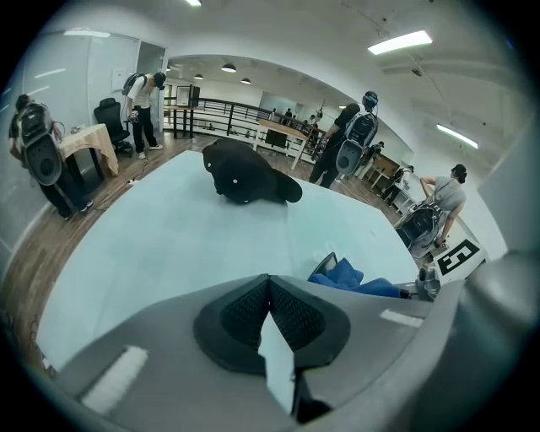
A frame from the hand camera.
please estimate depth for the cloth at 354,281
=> Somewhere near 17.6 cm.
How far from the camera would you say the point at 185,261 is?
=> 19.4 cm.
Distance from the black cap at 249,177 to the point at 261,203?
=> Best guess: 11.9 cm.
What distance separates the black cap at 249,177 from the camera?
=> 26.4 cm or so.
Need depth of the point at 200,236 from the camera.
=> I'd estimate 23.9 cm.
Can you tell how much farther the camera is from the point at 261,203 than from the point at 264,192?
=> About 5.6 cm further away.
